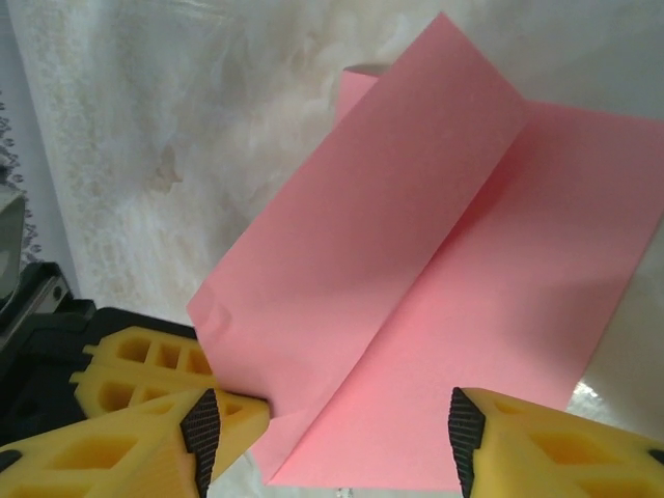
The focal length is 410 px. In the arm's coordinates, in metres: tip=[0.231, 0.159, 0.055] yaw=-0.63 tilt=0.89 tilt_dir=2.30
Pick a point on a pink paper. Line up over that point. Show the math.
Pink paper: at (505, 313)
Going straight down, the gripper lands at: (453, 342)
Gap right in the picture ~ 0.015 m
Gap up in the picture ~ 0.015 m
Picture right, in the arm's axes = (cos(yaw), sin(yaw)) = (cos(-0.63), sin(-0.63)) = (0.808, -0.589)
Picture up, in the arm's axes = (-sin(yaw), cos(yaw)) = (0.589, 0.808)
Move = gap right * picture right + gap up * picture up = 0.015 * (0.808, -0.589) + 0.015 * (0.589, 0.808) = (0.021, 0.003) m
New position = tip + move = (0.231, 0.159) + (0.021, 0.003) = (0.252, 0.162) m
Distance to move = sqrt(0.021**2 + 0.003**2) = 0.021 m
Already lined up (within 0.02 m)? 0.021 >= 0.02, so no
